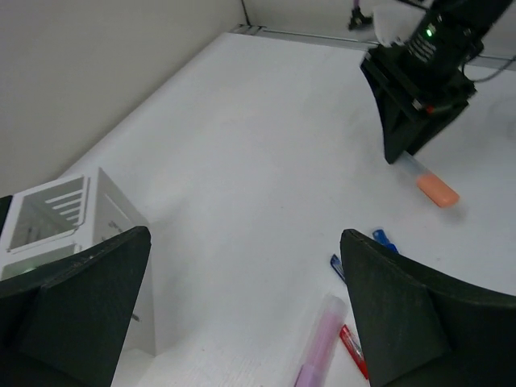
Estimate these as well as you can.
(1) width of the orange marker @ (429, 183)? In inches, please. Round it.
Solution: 1 in.
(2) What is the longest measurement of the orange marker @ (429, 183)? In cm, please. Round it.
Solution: 8 cm.
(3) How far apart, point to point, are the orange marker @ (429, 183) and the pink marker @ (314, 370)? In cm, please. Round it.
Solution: 23 cm.
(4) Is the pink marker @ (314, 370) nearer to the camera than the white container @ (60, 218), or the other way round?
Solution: The pink marker.
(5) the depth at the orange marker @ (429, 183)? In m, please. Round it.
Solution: 0.34 m.
